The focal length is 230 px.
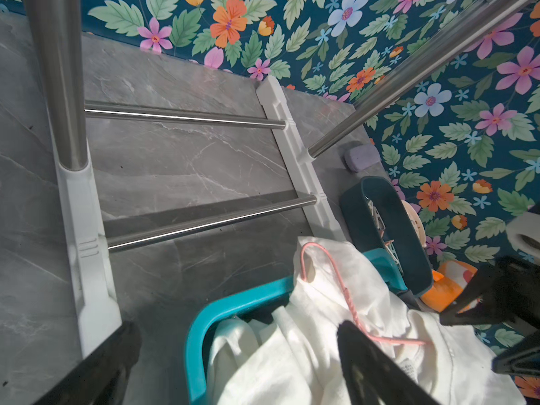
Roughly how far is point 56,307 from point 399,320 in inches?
14.73

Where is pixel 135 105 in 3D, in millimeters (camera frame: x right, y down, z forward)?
(-199, -133, 311)

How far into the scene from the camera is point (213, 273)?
0.297m

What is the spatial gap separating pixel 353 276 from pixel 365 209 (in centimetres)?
25.0

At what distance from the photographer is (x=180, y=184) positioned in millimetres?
315

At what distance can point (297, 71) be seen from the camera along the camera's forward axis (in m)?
0.607

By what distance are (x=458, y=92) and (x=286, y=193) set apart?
0.610 meters

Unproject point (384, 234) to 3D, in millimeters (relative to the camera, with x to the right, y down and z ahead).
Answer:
(281, 75, 604)

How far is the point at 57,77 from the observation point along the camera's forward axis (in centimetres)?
12.0

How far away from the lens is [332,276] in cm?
26.0

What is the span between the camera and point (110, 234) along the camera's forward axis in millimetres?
238

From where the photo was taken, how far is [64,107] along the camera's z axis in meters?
0.138

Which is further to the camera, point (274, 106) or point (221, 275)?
point (274, 106)

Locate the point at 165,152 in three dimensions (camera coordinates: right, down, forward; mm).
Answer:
(-156, -69, 320)

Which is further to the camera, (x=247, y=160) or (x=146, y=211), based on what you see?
(x=247, y=160)

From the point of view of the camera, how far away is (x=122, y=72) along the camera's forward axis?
326 mm

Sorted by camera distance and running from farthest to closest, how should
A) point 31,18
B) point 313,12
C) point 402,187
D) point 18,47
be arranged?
point 402,187
point 313,12
point 18,47
point 31,18

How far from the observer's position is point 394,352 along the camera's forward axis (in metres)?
0.268

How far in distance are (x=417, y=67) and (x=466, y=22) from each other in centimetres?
5.3

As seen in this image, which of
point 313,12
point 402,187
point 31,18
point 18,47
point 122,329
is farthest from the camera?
point 402,187

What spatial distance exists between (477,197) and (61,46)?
0.894 metres

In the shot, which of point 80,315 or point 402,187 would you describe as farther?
point 402,187

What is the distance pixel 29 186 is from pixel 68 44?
0.608 feet
